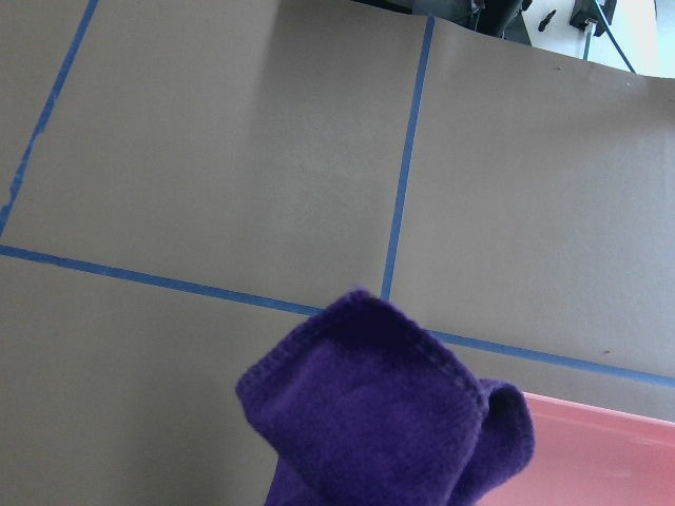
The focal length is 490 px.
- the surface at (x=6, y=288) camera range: 48 centimetres
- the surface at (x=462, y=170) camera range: 58 centimetres
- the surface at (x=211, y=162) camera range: 54 centimetres
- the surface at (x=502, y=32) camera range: 71 centimetres
